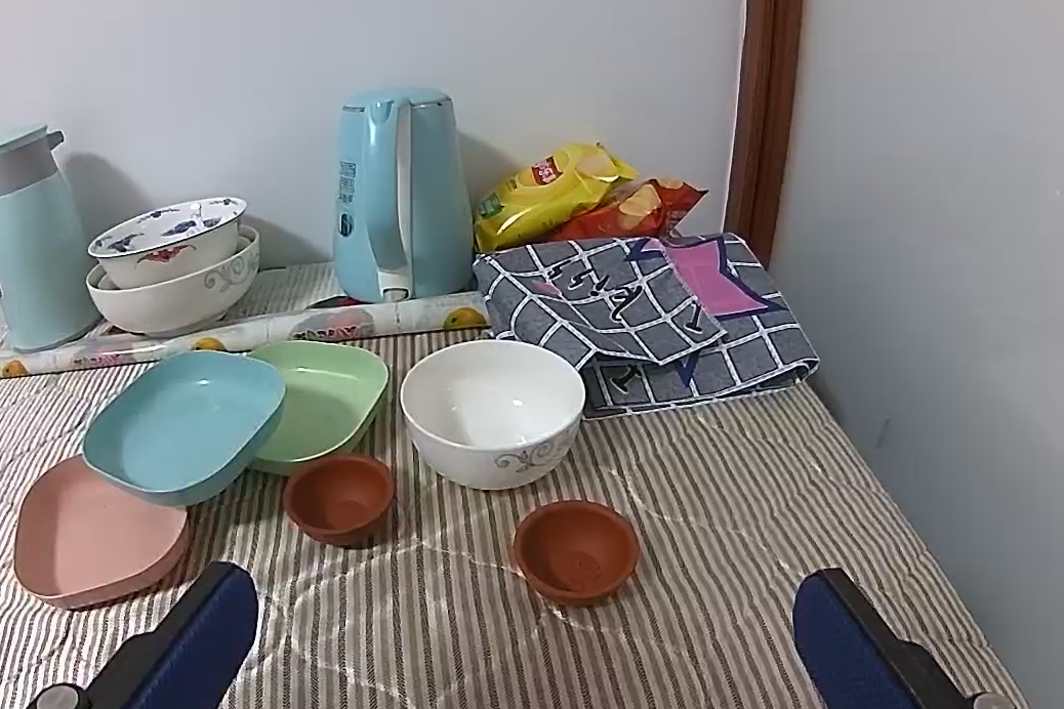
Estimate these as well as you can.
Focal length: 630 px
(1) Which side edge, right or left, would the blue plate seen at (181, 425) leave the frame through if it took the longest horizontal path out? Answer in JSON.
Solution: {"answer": "right"}
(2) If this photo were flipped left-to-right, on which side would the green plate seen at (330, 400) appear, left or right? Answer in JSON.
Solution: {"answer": "right"}
